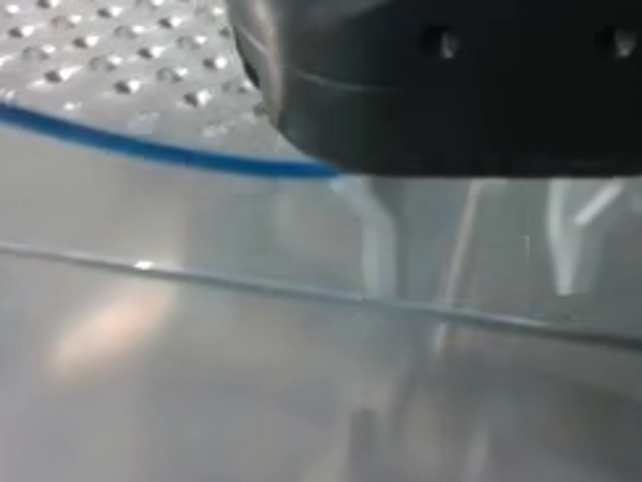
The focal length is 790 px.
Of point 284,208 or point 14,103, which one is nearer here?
point 284,208

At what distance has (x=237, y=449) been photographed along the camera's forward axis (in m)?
0.155

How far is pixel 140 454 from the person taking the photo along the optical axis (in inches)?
6.06

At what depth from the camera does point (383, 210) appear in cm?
20.8

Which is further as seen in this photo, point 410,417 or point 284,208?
point 284,208

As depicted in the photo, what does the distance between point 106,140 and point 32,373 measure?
0.255ft

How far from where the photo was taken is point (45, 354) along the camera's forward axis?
17.0 centimetres

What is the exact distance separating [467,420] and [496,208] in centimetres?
7.0

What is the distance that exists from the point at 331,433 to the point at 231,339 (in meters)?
0.032

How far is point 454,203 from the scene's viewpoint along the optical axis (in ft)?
0.697

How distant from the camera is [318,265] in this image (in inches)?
7.56

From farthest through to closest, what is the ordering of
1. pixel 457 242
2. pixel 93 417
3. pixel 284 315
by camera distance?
pixel 457 242, pixel 284 315, pixel 93 417

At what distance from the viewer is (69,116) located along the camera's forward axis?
0.755 ft

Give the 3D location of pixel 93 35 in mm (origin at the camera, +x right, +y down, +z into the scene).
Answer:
(-71, -65, 262)

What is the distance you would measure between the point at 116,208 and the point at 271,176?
40 mm

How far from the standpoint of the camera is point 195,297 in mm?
183

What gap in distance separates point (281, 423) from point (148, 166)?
8.7 centimetres

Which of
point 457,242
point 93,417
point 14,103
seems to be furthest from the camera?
point 14,103

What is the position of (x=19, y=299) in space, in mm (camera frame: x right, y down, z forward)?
(-64, 13, 180)

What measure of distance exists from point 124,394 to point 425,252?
0.255 ft

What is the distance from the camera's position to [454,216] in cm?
20.8

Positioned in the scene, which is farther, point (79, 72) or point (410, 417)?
point (79, 72)

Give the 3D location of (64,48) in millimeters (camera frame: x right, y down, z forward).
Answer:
(-77, -59, 255)
